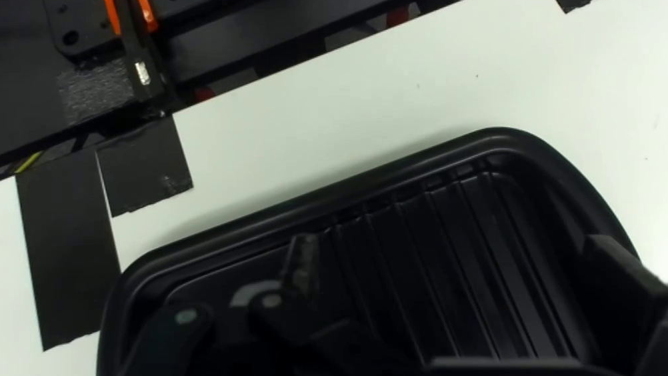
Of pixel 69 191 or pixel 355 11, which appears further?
pixel 355 11

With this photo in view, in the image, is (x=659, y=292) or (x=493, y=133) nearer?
(x=659, y=292)

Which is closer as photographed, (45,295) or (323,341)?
(323,341)

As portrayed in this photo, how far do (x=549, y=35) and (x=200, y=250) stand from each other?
0.229m

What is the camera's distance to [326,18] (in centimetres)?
33.9

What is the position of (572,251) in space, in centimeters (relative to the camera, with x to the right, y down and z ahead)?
(11.5, 3.1, 23.3)

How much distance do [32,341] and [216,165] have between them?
0.443 feet

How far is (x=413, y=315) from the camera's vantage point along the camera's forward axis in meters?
0.245

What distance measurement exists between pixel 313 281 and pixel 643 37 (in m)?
0.255

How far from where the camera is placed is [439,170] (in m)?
0.243

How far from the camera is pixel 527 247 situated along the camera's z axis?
9.70 inches

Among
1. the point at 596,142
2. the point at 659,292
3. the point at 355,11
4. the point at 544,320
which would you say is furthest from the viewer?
the point at 355,11

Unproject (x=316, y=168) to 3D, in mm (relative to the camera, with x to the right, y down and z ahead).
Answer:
(-10, -11, 277)

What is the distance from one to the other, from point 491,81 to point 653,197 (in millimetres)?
105

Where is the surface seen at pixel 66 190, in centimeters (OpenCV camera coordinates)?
(-15.6, 0.1, 29.1)

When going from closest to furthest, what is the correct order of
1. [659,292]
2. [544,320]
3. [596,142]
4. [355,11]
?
[659,292] < [544,320] < [596,142] < [355,11]

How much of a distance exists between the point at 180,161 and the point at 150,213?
0.034 meters

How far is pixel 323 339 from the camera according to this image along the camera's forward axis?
9.4cm

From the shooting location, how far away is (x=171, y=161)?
11.35 inches

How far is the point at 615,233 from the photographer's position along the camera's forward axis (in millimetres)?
221

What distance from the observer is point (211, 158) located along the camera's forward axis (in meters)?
0.286

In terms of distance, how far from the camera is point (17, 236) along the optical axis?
28.7 cm
